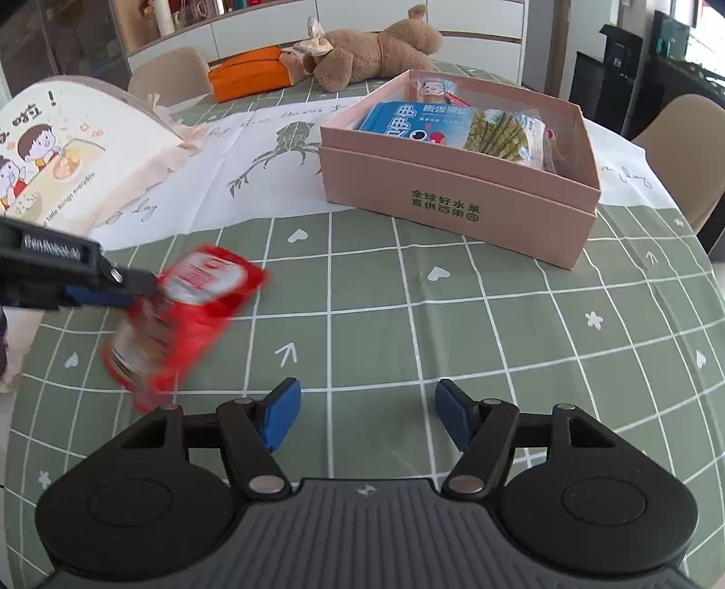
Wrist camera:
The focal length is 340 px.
The surface at (237,176) lies at roughly 31.4 cm from the camera.
The distance between the lens and the surface at (236,37) is 92.8 cm.
From the viewpoint of this photo, the surface at (533,102) is 27.8 cm away.
The camera sees the surface at (533,93) at a depth of 27.1 cm.
Looking through the camera, the surface at (496,70) is about 109.7 cm away.
The distance separating the surface at (533,93) and the surface at (237,176) is roughly 32.5 cm.
The camera's distance to the surface at (152,135) comes out to 33.2 cm.
The vector from the surface at (152,135) to the surface at (533,102) has a length of 45.7 cm.
